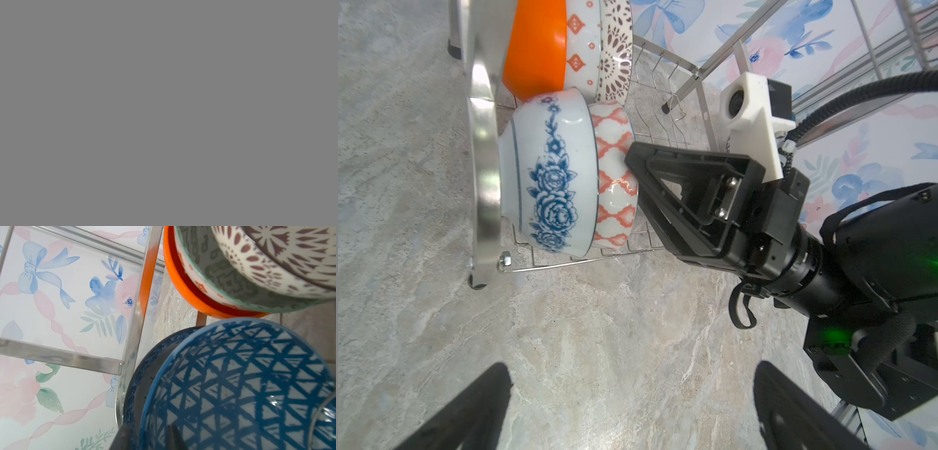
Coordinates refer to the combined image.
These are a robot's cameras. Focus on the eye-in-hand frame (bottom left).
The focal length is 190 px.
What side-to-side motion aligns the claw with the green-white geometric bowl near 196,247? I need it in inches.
Around 1.2 in to the right.

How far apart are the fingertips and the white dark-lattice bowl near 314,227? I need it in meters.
It measures 0.157 m.

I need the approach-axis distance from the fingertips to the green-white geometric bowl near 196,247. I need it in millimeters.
56 mm along the approach axis.

